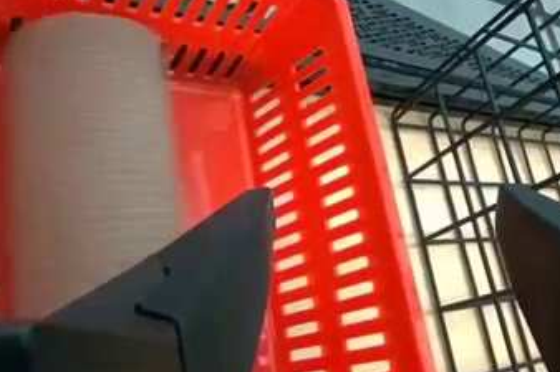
* **the red basket seen at column 302, row 104 distance from fingertips (inches):** 3.0
